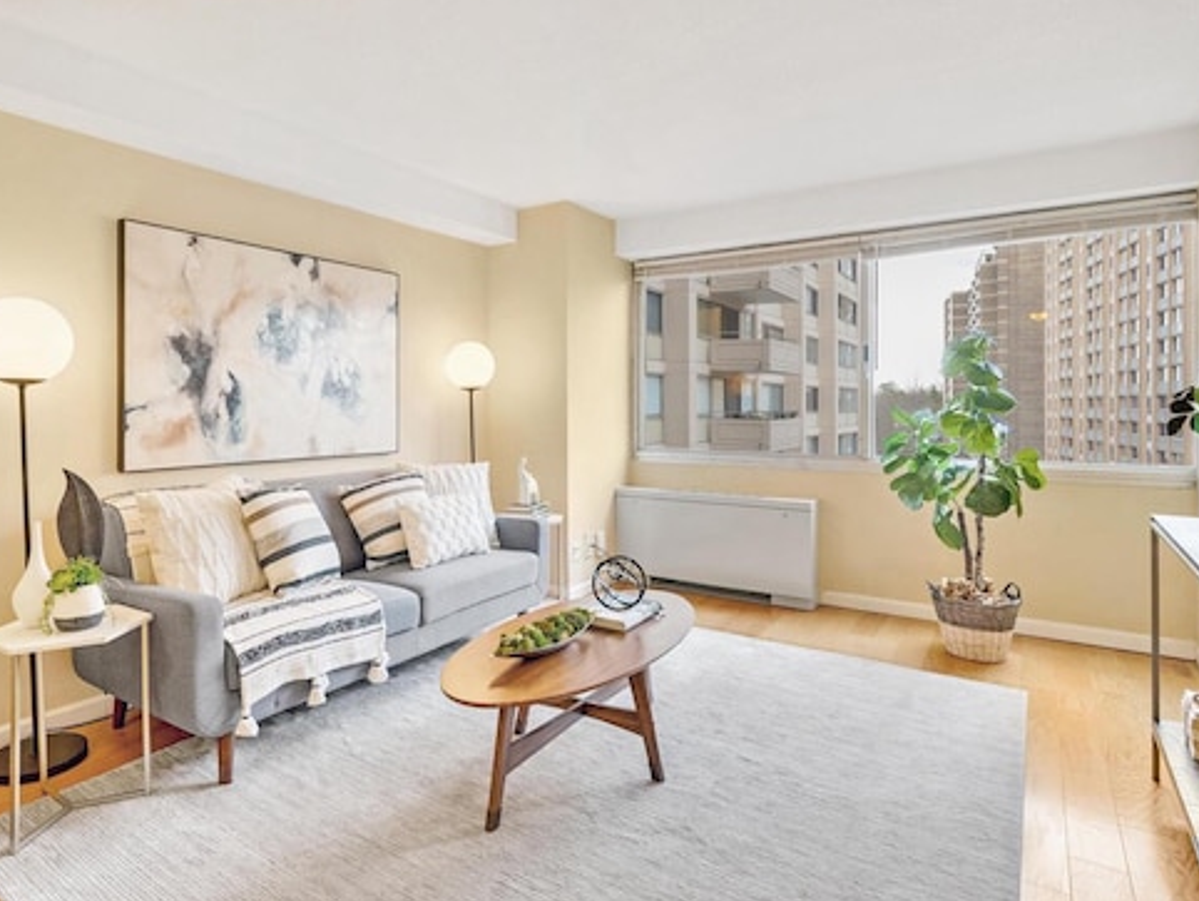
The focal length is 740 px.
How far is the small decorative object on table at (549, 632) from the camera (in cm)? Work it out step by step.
Opposite edges: (495, 653), (592, 618)
Actual span ≈ 33.0 cm
Span in pixels = sqrt((592 - 495)^2 + (653 - 618)^2) = 103 px
Distance = focal length * actual span / span in pixels = 740 * 33.0 / 103 = 237.1 cm
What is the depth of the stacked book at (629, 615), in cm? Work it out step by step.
Opposite edges: (591, 620), (661, 612)
Actual span ≈ 25.3 cm
Span in pixels = sqrt((661 - 591)^2 + (620 - 612)^2) = 70 px
Distance = focal length * actual span / span in pixels = 740 * 25.3 / 70 = 267.5 cm
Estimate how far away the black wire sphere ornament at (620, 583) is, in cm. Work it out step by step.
Opposite edges: (590, 583), (649, 583)
Actual span ≈ 22.5 cm
Span in pixels = 649 - 590 = 59 px
Distance = focal length * actual span / span in pixels = 740 * 22.5 / 59 = 282.2 cm
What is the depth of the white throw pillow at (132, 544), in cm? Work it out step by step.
Opposite edges: (122, 492), (140, 583)
Actual span ≈ 34.2 cm
Span in pixels = sqrt((140 - 122)^2 + (583 - 492)^2) = 93 px
Distance = focal length * actual span / span in pixels = 740 * 34.2 / 93 = 272.1 cm
